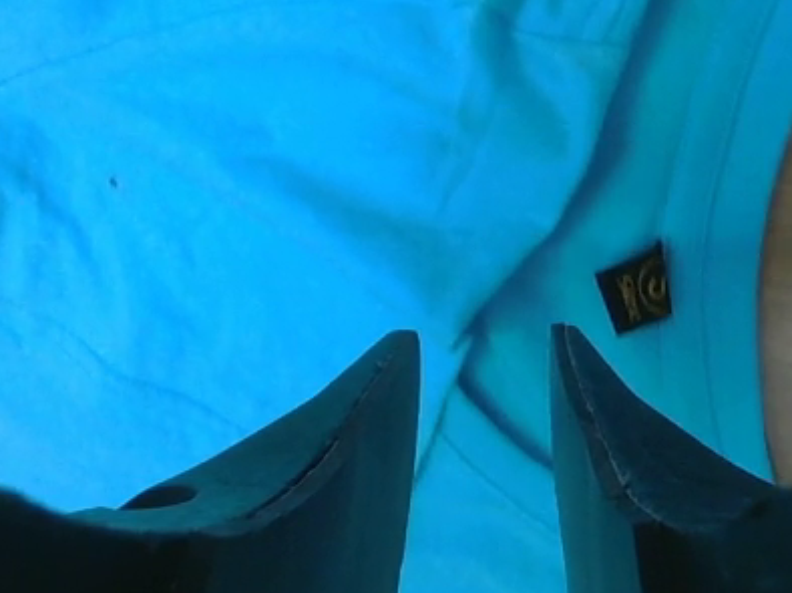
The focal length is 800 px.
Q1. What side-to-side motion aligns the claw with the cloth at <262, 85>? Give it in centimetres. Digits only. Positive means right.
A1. -5.8

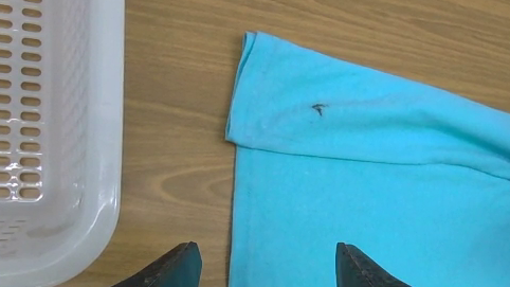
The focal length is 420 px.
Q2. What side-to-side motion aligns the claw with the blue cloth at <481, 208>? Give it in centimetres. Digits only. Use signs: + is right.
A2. +19.3

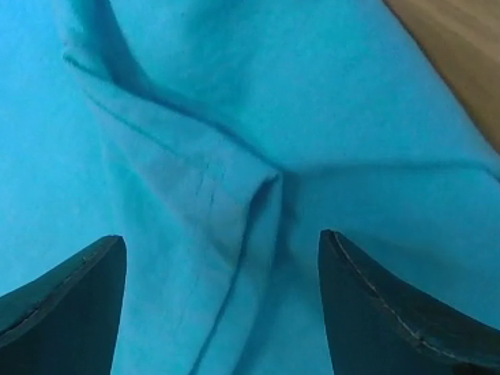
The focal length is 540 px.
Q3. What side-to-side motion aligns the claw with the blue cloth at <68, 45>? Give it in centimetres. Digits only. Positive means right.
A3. -4.7

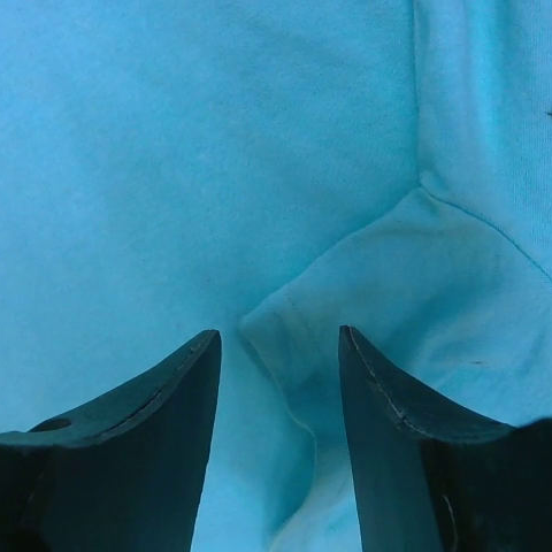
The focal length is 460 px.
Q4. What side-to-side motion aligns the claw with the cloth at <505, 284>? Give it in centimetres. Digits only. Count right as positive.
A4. +7.0

